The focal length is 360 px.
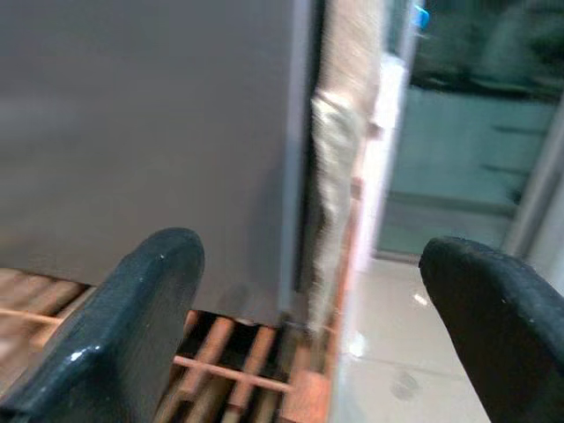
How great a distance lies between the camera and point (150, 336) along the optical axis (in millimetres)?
66

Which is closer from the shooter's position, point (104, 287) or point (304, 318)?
point (104, 287)

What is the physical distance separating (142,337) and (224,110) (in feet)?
0.852

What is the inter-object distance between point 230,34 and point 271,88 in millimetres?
50

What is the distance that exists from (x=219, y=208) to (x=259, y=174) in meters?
0.057

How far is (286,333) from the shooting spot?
389 mm

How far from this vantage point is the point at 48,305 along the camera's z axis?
0.427 metres

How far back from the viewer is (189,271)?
90 millimetres

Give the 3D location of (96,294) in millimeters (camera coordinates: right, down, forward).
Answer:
(-34, 14, 64)

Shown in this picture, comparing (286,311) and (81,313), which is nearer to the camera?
(81,313)

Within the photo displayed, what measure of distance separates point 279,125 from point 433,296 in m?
0.220

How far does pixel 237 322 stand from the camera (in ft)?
1.341

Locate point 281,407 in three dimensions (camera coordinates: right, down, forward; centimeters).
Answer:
(-0.4, 17.7, 32.8)

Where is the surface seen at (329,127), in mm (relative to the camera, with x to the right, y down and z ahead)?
(34, -68, 284)

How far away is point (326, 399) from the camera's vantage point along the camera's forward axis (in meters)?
0.319

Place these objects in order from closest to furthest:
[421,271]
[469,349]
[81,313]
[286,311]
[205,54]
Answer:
[81,313] < [469,349] < [421,271] < [205,54] < [286,311]

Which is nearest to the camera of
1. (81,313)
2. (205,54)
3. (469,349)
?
(81,313)

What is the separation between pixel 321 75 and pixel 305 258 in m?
0.169

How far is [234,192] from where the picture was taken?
329 mm

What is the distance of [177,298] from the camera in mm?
81

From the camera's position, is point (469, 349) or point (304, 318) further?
point (304, 318)

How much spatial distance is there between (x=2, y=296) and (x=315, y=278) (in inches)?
15.38

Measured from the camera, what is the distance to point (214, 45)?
0.278 metres
